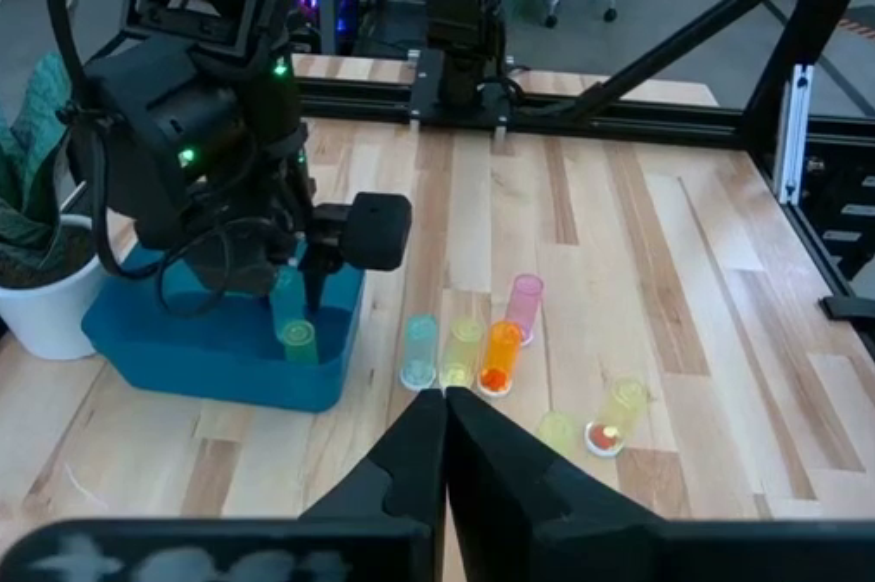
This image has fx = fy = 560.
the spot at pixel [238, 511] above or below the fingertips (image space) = below
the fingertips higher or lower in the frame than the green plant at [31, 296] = lower
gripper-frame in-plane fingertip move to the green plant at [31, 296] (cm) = 27.1 to the left and 6.6 down
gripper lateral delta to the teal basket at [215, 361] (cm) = 13.4 to the left
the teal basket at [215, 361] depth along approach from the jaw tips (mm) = 246
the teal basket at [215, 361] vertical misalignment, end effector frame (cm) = 10.2 down
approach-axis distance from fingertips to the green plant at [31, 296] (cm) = 27.8
